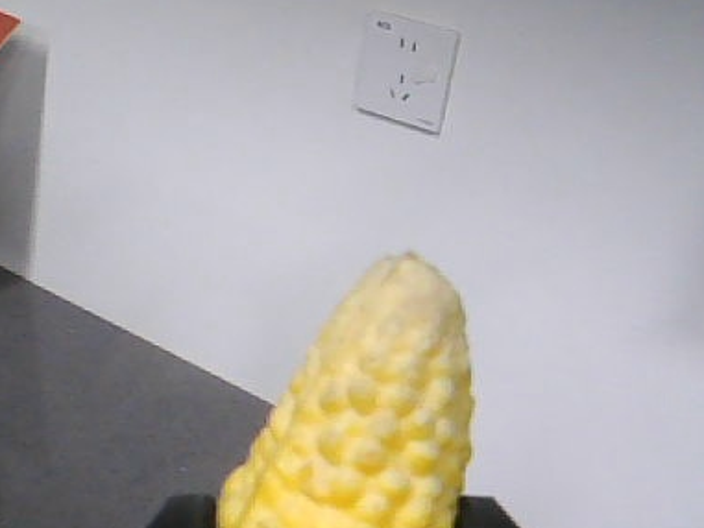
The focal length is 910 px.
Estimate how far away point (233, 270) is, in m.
1.001
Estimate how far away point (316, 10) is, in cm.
83.2
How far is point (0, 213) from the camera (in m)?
1.182
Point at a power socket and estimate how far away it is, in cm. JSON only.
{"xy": [407, 54], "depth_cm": 79.7}
